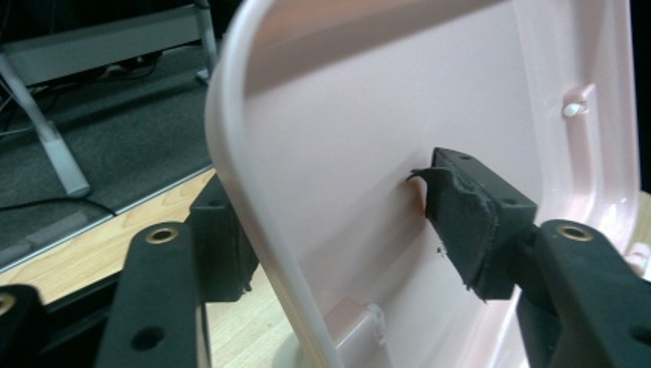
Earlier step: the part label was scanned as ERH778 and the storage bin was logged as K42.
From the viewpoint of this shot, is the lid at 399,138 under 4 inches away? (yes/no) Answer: No.
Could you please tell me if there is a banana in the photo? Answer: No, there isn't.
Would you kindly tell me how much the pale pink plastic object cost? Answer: I can't tell its price from the photo.
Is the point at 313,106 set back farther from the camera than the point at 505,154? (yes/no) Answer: No.
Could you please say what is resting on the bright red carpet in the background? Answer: The carpet is dark grey, not red; a metal table leg stands on it.
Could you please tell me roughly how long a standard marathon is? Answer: About 42.2 kilometres.
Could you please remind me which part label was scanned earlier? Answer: ERH778
